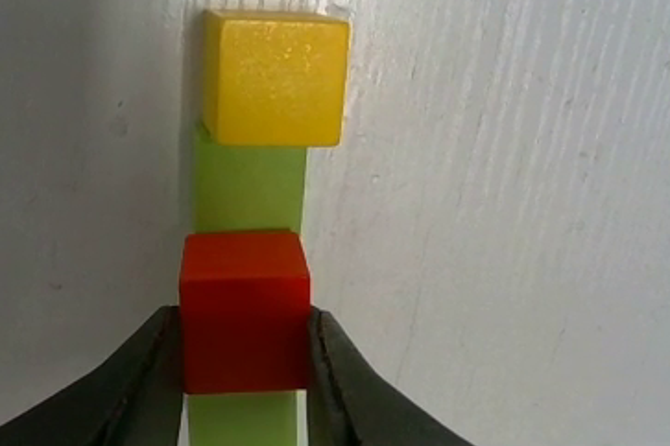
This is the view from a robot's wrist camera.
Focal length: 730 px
Input: To get to the light green block located at x=250, y=188, what vertical direction in the photo does the red cube located at x=246, y=279 need to move in?
Output: up
Input: Would the yellow cube located at x=274, y=87 remain out of reach after the fingertips travel 2 centimetres straight toward it? True or false?
Output: True.
Input: Quick check: if the gripper pushes 5.6 centimetres straight ahead, do the fingertips go beyond the light green block located at x=250, y=188? True or false?
Output: True.
